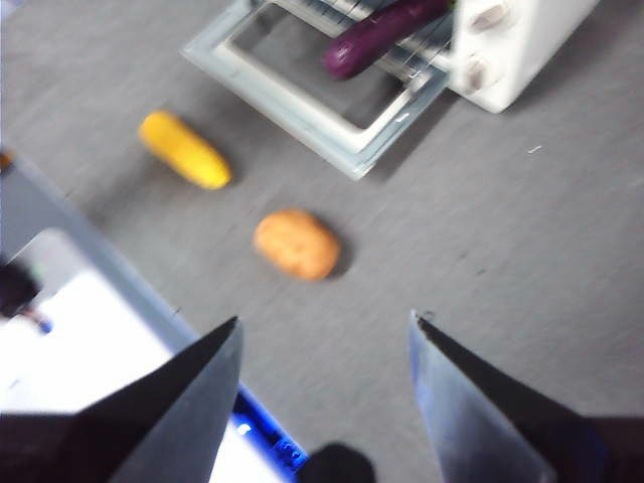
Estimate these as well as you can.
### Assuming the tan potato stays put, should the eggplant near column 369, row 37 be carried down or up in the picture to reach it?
Down.

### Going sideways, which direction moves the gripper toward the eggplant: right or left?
Right.

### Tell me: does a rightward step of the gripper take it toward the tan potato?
No.

